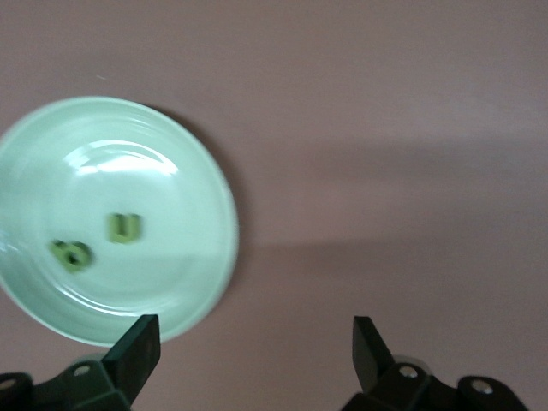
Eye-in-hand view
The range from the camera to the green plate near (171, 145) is 10.1 inches.
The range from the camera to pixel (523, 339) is 11.9 inches.
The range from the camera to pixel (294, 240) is 11.2 inches.
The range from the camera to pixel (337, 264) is 11.3 inches.
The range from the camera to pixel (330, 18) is 9.9 inches.
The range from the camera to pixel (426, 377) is 4.0 inches.
